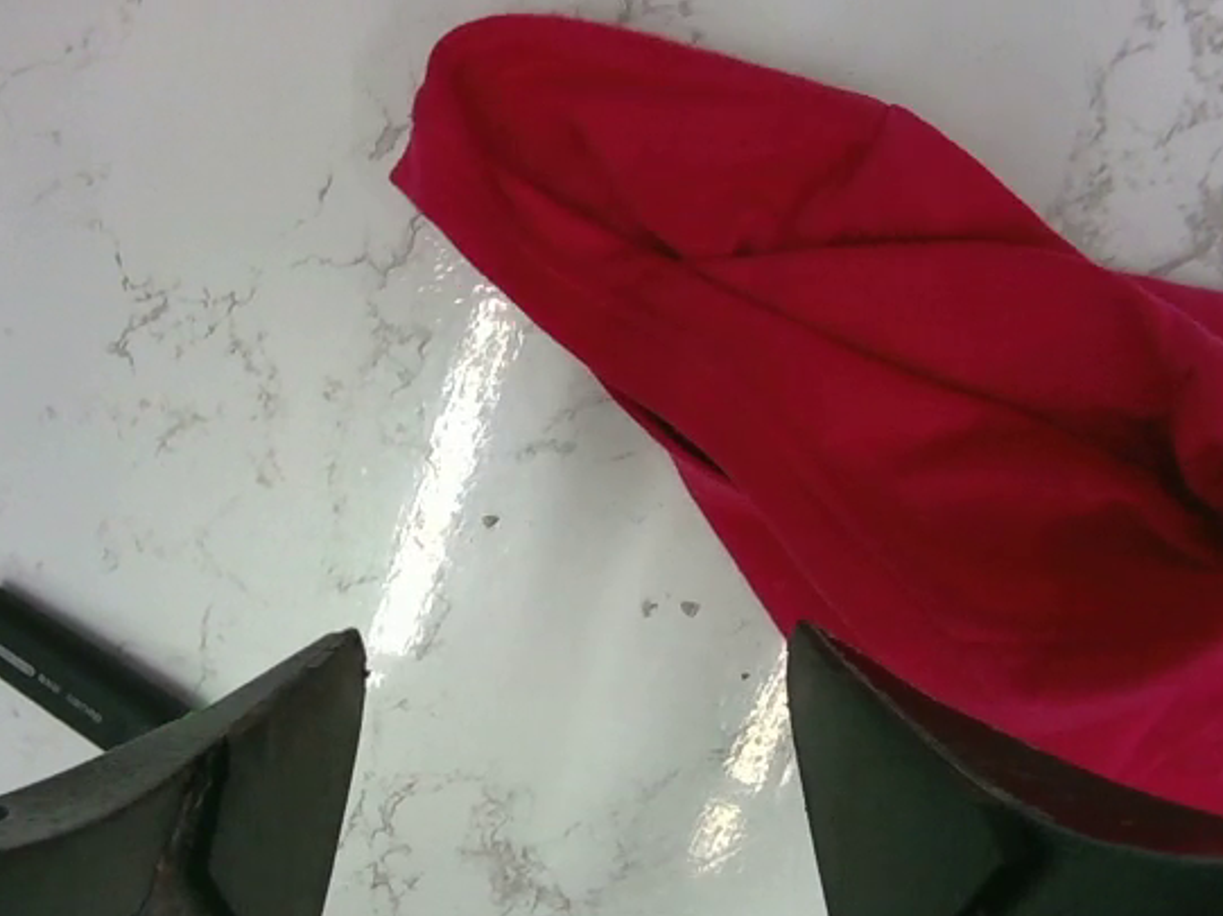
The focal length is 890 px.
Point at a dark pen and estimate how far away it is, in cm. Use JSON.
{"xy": [62, 675], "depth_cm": 26.9}
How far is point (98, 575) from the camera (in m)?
0.275
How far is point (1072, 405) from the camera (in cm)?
20.9
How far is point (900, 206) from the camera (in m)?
0.203
